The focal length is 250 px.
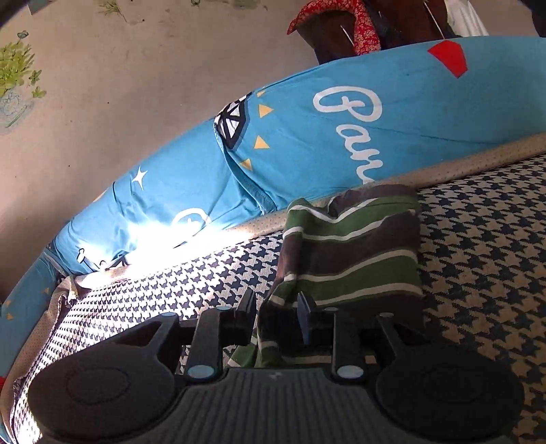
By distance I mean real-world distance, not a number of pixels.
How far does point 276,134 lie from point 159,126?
2.590 feet

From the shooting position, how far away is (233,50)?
0.977 meters

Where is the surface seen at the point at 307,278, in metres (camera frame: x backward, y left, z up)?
(-0.226, -0.029, -0.037)

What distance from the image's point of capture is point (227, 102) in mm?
1027

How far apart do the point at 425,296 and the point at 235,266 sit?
226 mm

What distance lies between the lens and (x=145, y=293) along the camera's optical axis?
38.3 centimetres

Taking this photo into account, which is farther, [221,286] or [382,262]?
[221,286]

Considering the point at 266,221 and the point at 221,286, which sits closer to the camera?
the point at 221,286

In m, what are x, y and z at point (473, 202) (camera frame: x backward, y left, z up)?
(-0.209, -0.212, 0.037)

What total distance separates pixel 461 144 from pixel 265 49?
121.3 cm

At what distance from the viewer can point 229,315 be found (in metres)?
0.094

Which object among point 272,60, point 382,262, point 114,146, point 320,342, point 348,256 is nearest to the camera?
point 320,342

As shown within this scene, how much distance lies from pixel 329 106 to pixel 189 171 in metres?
0.228

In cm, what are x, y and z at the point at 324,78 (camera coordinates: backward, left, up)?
(-28.0, -6.4, 20.5)

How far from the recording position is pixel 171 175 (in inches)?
15.15

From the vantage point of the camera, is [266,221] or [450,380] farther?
[266,221]

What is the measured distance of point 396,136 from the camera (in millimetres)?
279

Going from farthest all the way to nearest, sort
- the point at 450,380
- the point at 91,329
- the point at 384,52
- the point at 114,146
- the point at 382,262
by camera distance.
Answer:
the point at 114,146
the point at 91,329
the point at 384,52
the point at 382,262
the point at 450,380

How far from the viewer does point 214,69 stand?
0.953 meters

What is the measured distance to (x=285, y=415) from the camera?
0.043 metres

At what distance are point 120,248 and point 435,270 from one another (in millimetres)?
546

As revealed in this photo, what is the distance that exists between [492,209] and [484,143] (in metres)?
0.130

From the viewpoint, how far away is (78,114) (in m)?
0.660
